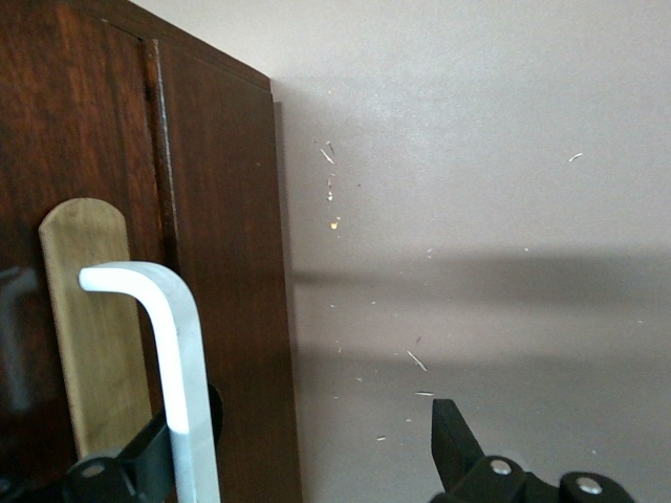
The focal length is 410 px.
TCP delta to the white handle = left 4 cm / up 5 cm / back 4 cm
